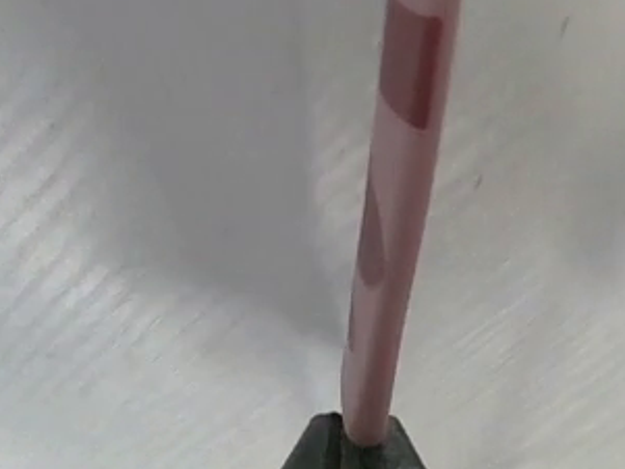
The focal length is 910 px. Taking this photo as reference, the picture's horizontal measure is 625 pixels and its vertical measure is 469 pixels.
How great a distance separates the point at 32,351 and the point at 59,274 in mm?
16

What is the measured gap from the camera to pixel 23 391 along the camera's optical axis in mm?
158

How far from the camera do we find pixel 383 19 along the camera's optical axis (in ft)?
0.456

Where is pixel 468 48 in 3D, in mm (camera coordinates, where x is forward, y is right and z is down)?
(143, 25, -29)

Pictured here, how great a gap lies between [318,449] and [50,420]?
6.3 cm

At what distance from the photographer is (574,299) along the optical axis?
0.169m

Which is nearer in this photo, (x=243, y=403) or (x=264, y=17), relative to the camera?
(x=264, y=17)

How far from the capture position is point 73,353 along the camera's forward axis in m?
0.156

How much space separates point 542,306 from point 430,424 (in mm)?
33

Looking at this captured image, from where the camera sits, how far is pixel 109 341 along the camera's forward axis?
15.7 centimetres

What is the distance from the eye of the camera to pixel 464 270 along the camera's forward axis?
162mm

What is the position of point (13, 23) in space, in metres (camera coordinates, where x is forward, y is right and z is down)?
(0.131, -0.041, -0.029)

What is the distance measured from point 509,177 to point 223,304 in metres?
0.054

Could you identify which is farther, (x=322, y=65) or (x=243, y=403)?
(x=243, y=403)

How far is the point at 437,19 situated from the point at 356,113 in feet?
0.062

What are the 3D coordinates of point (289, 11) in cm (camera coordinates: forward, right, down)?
(13.6, -0.3, -3.2)

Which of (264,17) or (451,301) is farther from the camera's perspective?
(451,301)

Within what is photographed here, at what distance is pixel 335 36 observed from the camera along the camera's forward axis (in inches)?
5.48

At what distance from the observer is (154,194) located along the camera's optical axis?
146 mm

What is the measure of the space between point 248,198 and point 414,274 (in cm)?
3.3

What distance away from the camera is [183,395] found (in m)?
0.164
